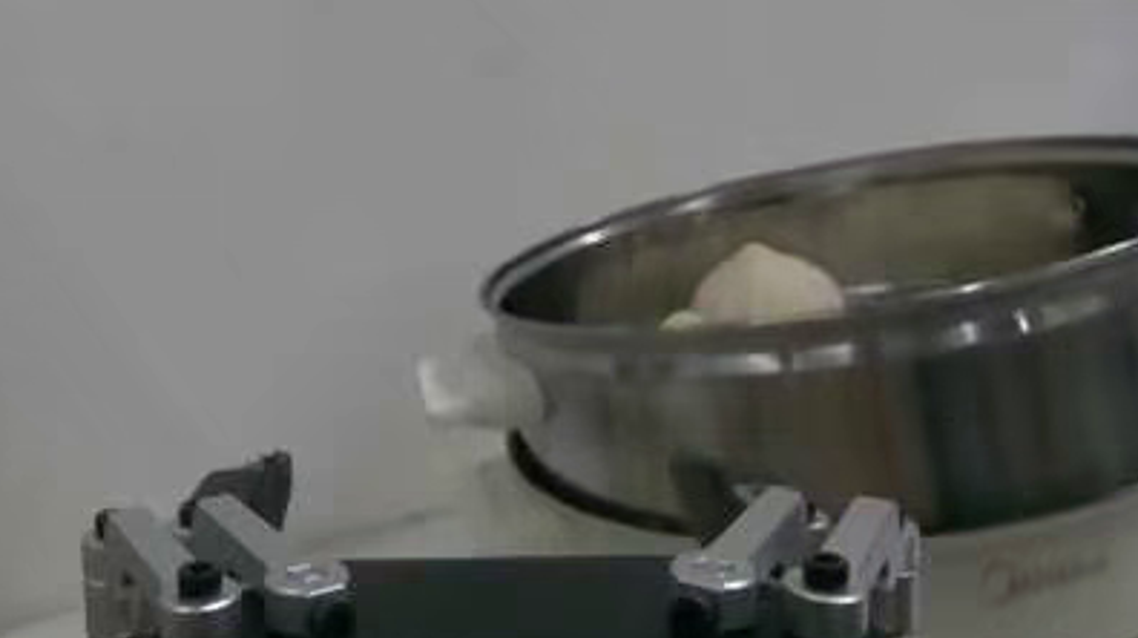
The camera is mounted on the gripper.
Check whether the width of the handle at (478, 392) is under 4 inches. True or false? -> true
